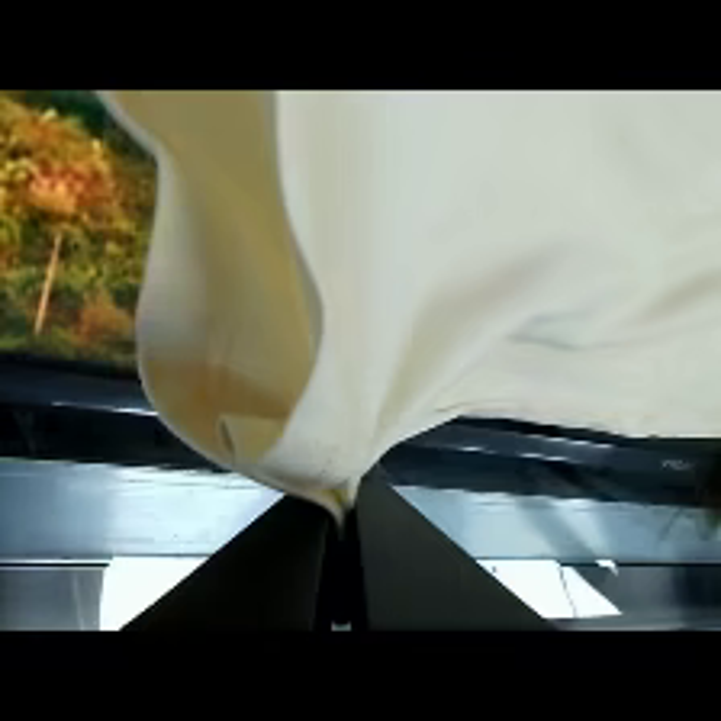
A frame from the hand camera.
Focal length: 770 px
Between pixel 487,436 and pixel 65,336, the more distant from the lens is pixel 487,436.
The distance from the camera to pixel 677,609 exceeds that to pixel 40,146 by 23.8 cm.
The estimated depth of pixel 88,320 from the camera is 25.2 cm.
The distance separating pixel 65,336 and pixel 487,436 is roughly 18.7 cm.
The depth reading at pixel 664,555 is 43.8 cm.
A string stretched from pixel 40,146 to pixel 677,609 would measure 43.0 cm.
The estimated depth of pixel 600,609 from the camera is 43.0 cm.
